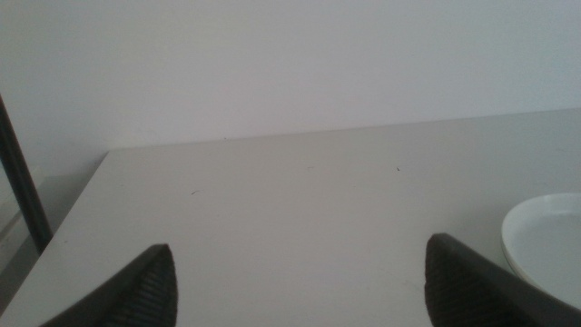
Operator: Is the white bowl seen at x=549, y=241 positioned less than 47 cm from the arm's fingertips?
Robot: Yes
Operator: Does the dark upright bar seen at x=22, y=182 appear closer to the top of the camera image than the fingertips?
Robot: Yes
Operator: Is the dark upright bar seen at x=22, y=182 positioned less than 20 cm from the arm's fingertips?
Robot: No
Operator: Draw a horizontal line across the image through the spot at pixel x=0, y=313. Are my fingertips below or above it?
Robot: Above
